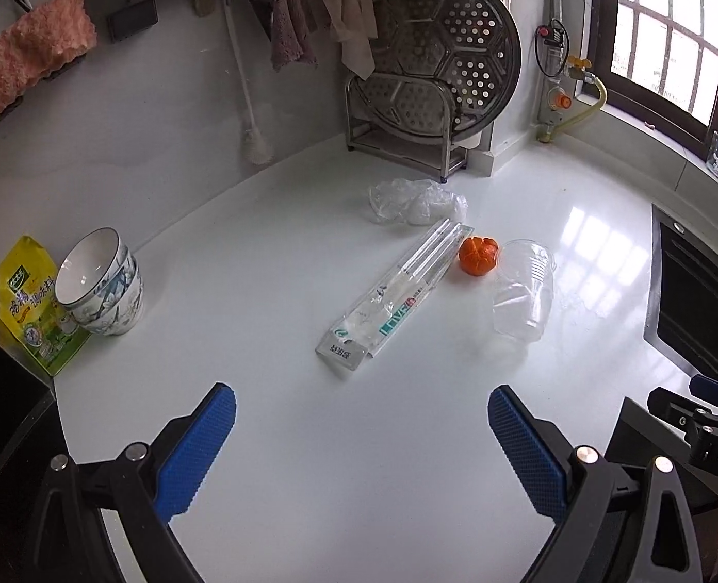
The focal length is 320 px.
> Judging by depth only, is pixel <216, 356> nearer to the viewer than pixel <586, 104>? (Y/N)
Y
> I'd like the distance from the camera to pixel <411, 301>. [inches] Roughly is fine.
The camera is 13 inches from pixel <411, 301>.
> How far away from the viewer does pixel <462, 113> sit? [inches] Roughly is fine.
Around 16 inches.
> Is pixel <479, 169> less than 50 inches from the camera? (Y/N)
Y
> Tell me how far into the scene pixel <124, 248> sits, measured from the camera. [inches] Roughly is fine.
Maybe 12 inches.
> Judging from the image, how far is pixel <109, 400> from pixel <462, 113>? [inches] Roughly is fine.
Estimated: 24 inches.
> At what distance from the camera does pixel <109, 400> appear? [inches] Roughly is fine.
Its depth is about 10 inches.
